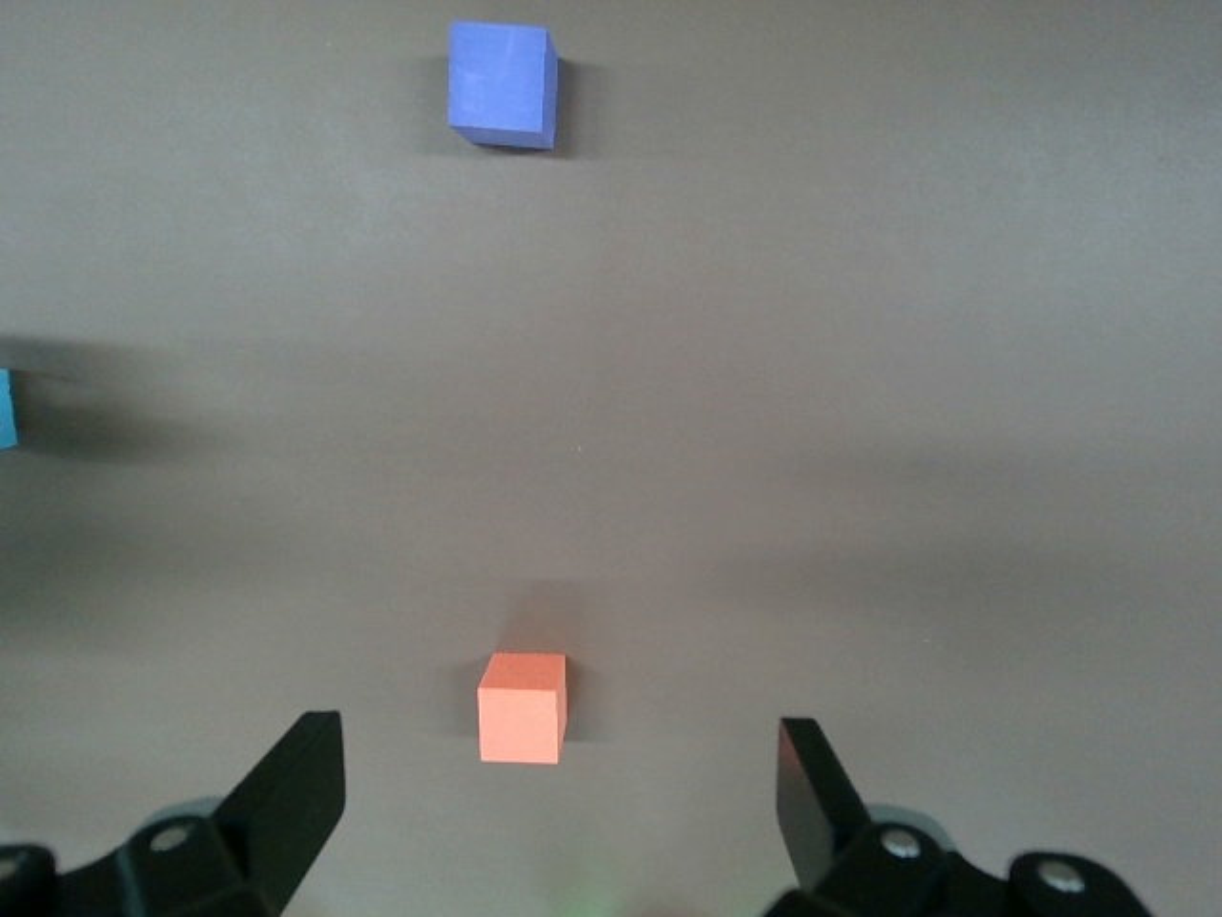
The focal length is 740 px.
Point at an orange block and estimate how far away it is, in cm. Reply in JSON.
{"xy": [524, 707], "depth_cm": 56.6}
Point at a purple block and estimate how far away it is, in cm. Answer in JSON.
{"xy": [503, 81], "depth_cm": 45.6}
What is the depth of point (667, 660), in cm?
61.1
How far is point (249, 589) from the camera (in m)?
0.610
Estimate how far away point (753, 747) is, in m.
0.627
